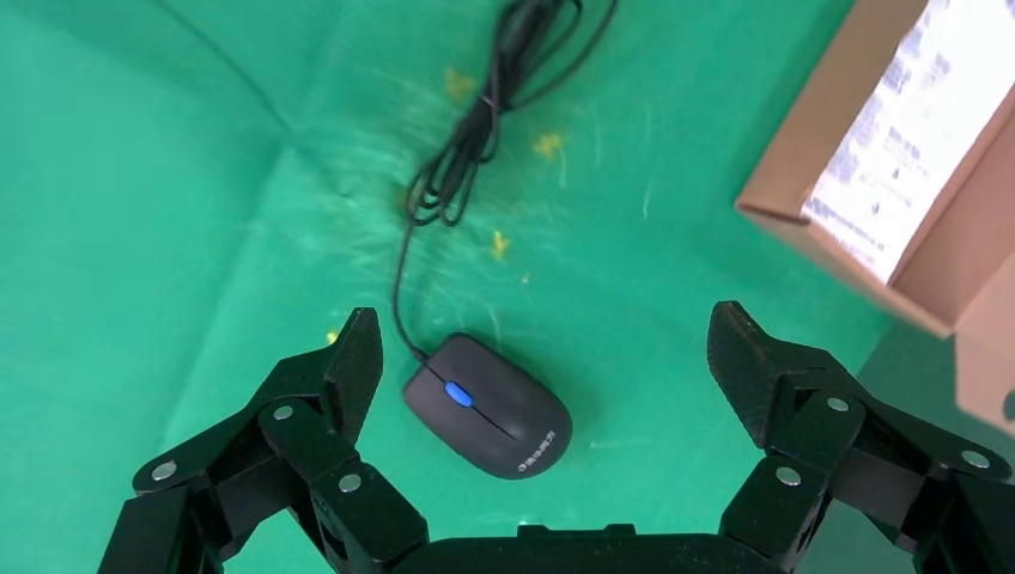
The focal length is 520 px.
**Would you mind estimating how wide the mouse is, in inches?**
2.3 inches

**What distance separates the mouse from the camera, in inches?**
11.2 inches

